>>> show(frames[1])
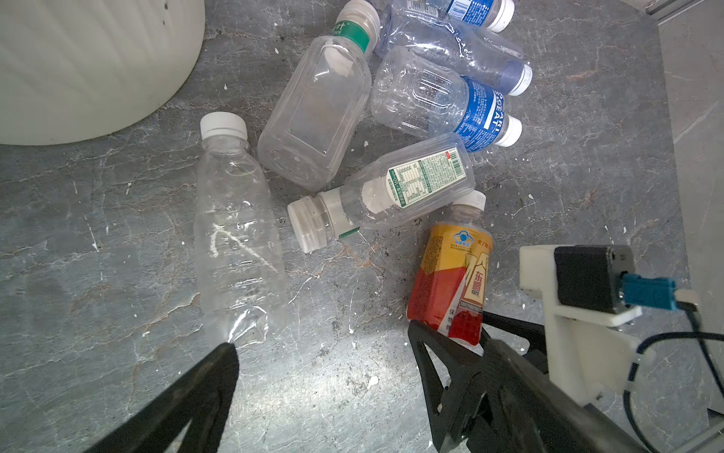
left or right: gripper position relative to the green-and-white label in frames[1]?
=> left
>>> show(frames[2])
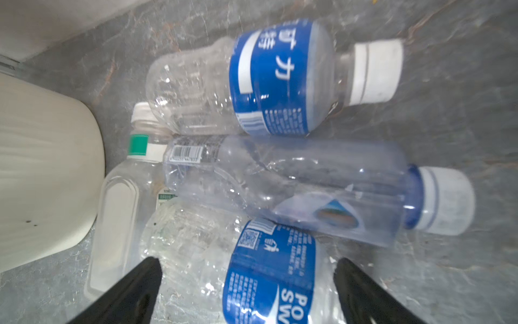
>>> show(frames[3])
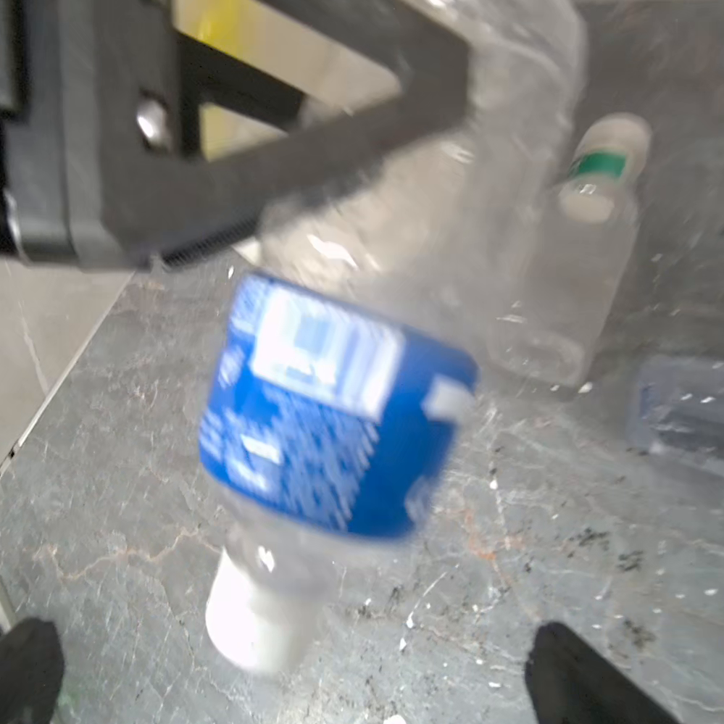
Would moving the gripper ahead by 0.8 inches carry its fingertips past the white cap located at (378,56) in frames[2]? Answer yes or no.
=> no
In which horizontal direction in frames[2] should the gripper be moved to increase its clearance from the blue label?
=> left
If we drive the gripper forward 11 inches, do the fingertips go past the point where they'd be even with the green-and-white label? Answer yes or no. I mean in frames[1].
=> yes
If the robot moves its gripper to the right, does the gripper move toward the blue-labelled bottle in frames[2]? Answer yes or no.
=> yes
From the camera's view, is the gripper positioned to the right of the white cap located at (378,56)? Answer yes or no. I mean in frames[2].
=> no
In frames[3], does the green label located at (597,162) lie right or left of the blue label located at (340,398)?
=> right
